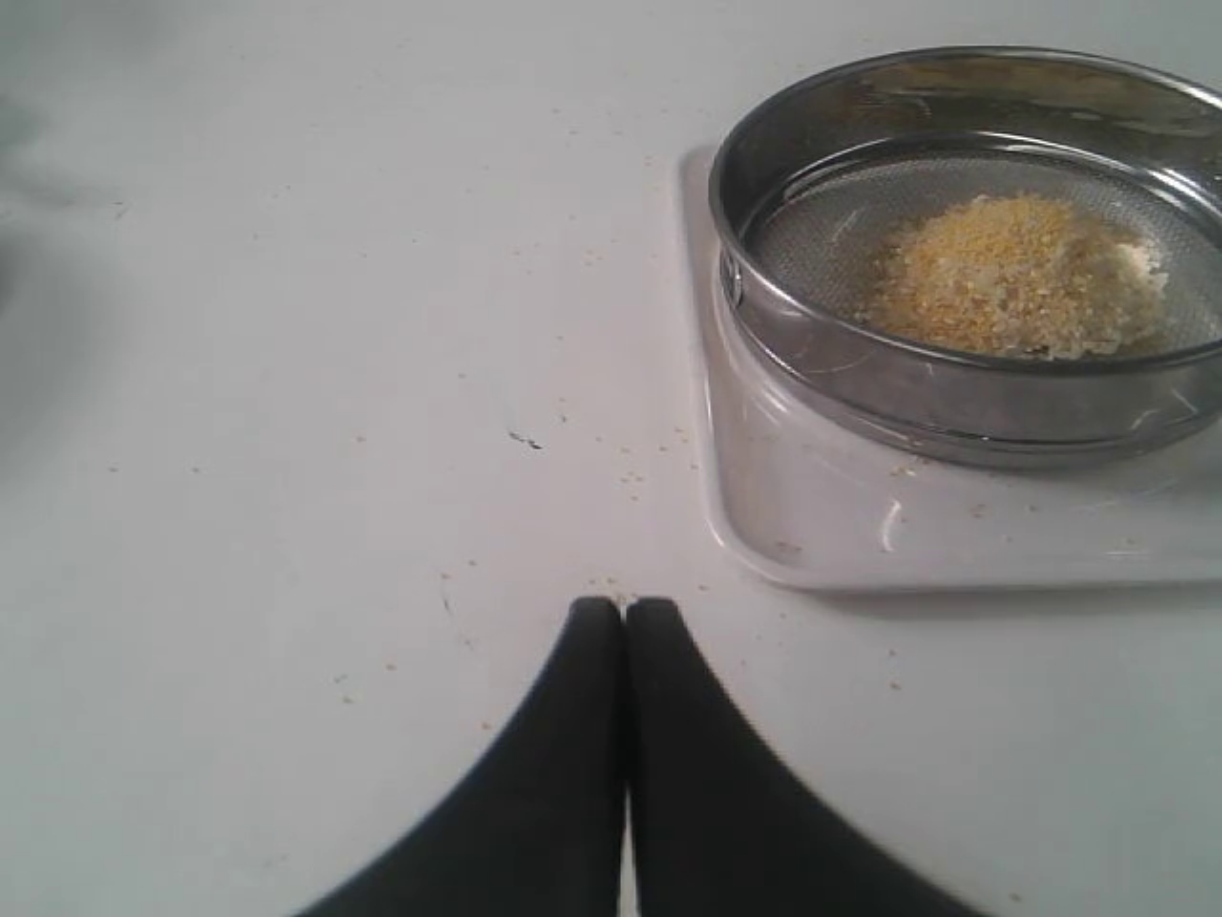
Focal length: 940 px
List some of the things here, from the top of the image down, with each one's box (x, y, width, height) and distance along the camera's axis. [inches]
- metal sieve: [710, 48, 512, 420]; 16.4 in
- white plastic tray: [680, 149, 542, 441]; 11.9 in
- brown granule pile: [859, 195, 308, 164]; 13.2 in

